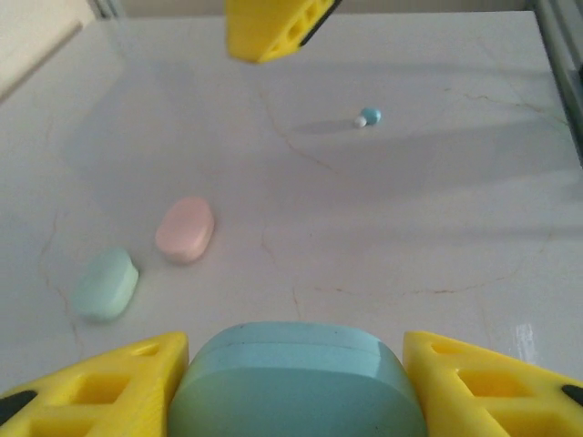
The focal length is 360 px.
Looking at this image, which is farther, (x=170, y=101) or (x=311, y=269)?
(x=170, y=101)

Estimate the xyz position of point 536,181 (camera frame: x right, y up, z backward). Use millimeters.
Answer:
(214, 31, -312)

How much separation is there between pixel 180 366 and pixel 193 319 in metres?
0.204

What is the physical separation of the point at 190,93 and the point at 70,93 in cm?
18.4

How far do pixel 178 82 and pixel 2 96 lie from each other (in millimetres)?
274

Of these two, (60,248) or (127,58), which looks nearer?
(60,248)

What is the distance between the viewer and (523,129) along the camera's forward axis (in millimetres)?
350

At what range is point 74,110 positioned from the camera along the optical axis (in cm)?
46.8

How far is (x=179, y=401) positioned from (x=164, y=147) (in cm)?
36.6

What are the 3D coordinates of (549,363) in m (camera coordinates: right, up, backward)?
(0.165, -0.094, -0.227)

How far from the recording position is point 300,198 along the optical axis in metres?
0.332

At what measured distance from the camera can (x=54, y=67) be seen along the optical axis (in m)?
0.545

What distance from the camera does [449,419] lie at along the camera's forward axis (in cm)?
6.2

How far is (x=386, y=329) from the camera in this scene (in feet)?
0.830

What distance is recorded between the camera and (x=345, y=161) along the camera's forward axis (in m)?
0.354

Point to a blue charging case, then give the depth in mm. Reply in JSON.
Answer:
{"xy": [297, 381], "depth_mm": 72}

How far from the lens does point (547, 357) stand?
23.0 cm

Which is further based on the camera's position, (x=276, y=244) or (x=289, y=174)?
(x=289, y=174)
